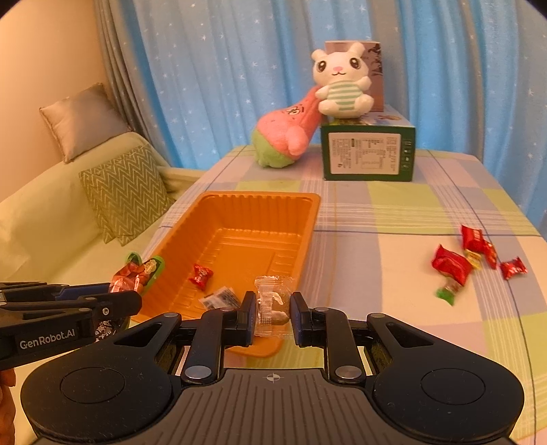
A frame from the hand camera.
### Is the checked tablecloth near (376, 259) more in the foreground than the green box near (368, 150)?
Yes.

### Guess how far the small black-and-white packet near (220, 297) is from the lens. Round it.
The depth is 32 cm.

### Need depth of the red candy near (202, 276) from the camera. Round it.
About 36 cm from the camera.

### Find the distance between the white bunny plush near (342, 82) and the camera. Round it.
Close to 47 cm.

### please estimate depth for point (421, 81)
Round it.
I'd say 64 cm.

